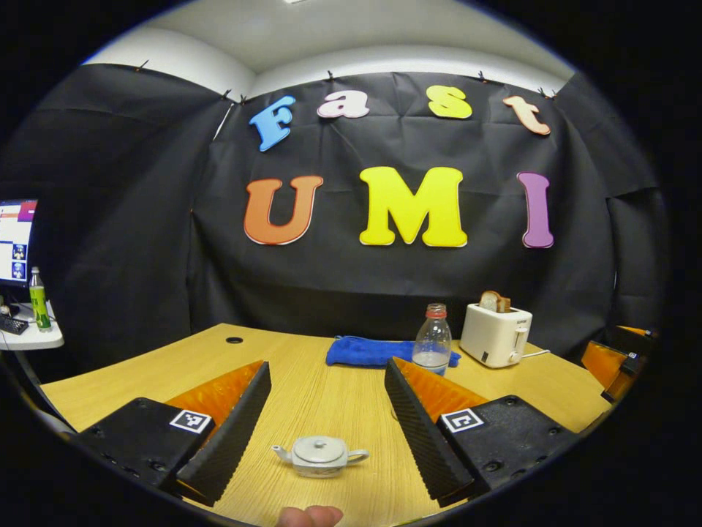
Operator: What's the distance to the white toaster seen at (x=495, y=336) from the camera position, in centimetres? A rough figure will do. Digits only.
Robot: 45
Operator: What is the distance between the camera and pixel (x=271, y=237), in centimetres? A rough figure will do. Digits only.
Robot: 76
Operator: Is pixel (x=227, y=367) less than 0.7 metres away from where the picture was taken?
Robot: yep
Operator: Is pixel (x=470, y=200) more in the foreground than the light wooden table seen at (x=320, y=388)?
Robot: nope
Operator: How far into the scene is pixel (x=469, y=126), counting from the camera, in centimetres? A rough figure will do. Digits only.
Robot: 67
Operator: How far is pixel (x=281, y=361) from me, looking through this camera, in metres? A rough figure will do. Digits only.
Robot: 0.50
